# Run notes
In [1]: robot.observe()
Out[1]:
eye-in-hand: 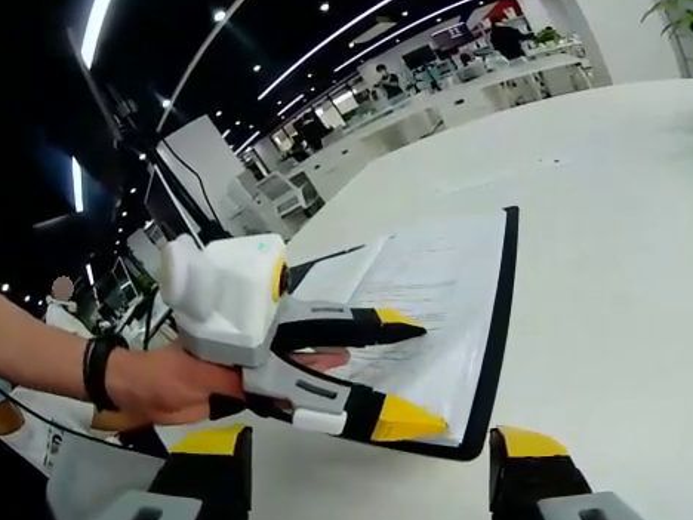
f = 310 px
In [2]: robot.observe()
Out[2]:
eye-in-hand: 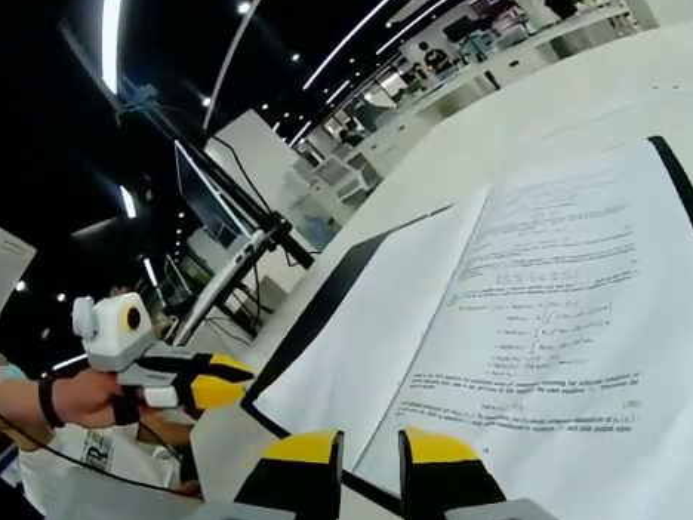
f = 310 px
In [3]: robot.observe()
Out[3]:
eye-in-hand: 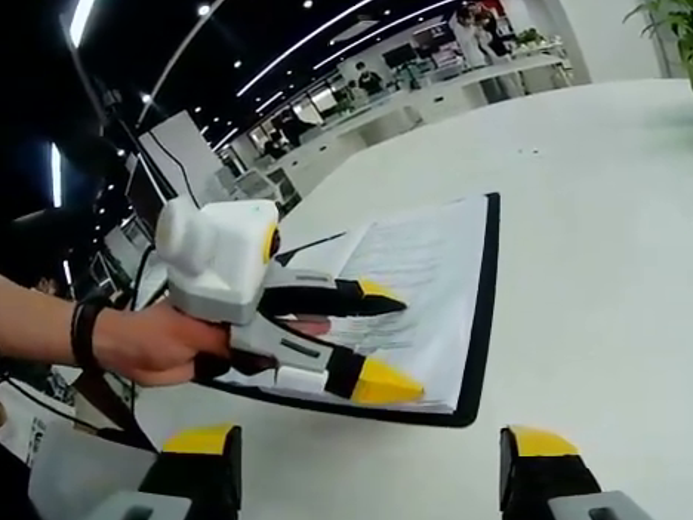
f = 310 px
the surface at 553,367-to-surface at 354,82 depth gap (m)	4.82
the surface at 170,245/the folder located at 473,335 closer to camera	surface at 170,245
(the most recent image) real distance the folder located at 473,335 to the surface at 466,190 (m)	0.28
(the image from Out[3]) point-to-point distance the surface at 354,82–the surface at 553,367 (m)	5.83
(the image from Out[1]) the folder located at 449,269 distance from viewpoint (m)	0.33
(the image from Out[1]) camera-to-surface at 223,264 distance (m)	0.16
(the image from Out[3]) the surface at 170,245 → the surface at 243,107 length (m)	5.76
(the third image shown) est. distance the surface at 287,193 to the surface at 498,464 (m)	3.43
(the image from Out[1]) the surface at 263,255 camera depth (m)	0.17
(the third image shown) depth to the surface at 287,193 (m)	3.38
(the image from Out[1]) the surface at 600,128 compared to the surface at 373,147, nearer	surface at 600,128
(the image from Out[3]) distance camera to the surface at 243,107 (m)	4.90
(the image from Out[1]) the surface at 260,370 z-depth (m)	0.18
